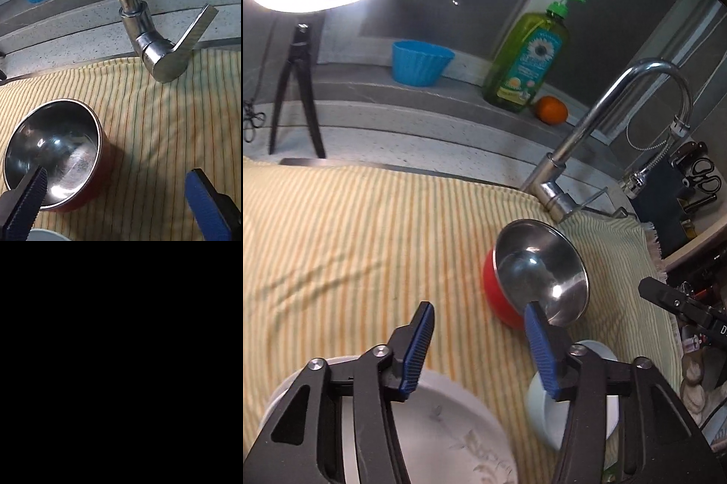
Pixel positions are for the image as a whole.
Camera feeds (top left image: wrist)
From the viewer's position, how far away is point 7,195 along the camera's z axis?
83mm

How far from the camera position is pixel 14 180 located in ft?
0.673

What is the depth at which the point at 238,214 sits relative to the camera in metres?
0.073

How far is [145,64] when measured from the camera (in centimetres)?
25.5

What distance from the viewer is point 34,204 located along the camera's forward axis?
9.3cm

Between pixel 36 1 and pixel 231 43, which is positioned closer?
pixel 231 43

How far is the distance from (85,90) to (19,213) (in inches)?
9.31

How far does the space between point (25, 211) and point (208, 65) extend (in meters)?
0.235

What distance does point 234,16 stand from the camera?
0.317 meters

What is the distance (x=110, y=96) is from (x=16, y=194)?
0.205 m

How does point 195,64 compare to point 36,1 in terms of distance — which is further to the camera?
point 36,1

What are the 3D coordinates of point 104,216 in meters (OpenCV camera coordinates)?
(-0.015, 0.092, 0.208)

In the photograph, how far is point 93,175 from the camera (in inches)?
6.87

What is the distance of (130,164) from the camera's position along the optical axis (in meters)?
0.227

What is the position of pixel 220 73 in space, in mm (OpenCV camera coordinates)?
(110, -50, 235)

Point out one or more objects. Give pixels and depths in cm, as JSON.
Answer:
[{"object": "tap", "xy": [150, 38], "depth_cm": 25.0}]

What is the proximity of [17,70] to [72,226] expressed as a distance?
36.5cm

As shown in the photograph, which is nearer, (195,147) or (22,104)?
(195,147)
